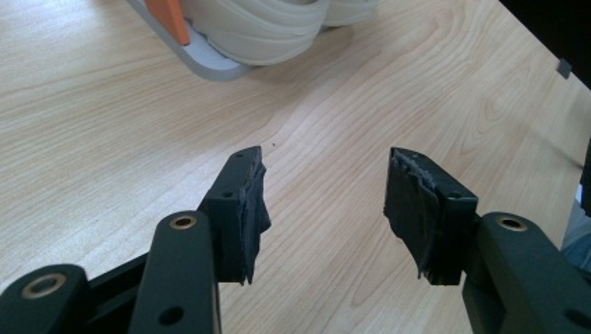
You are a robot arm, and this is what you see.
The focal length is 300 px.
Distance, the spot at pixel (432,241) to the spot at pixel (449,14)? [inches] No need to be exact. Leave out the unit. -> 17
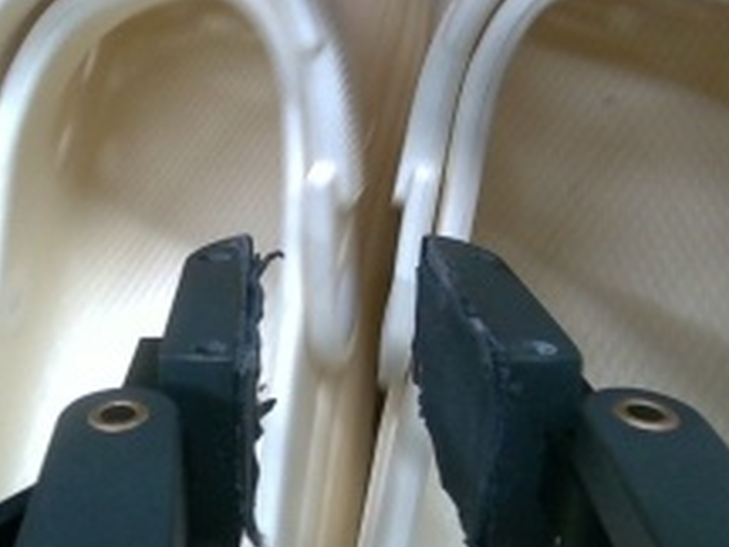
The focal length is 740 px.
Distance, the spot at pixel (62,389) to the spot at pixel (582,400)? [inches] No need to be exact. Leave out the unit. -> 6
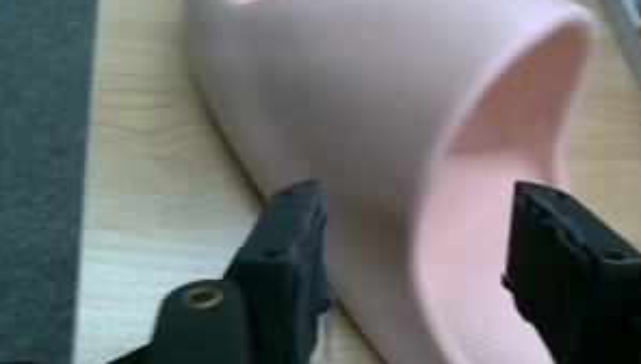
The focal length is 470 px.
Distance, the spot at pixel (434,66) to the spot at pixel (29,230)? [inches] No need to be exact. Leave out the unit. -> 32
